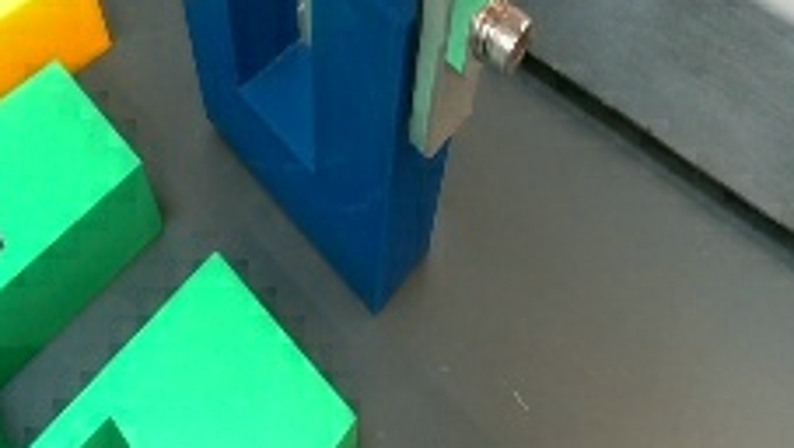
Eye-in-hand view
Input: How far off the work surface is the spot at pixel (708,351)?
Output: approximately 0 millimeters
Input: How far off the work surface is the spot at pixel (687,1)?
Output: approximately 38 millimeters
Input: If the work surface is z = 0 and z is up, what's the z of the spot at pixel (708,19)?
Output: approximately 37 millimeters
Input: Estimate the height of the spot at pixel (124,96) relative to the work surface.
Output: approximately 0 millimeters
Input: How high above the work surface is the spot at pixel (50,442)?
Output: approximately 30 millimeters
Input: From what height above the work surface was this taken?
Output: approximately 174 millimeters
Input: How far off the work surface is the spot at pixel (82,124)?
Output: approximately 30 millimeters
